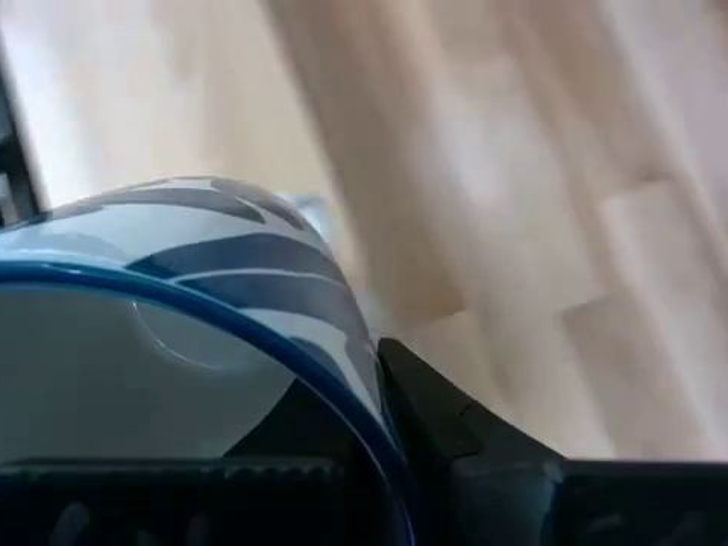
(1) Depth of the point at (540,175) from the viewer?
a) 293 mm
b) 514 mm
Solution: a
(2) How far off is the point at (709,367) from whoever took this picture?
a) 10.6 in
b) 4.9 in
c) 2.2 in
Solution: a
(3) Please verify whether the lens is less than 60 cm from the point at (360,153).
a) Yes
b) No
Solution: a
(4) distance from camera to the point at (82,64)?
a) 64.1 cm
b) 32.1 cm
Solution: b
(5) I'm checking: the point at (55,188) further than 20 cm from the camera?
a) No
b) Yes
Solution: b
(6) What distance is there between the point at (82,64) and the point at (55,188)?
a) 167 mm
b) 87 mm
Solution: b
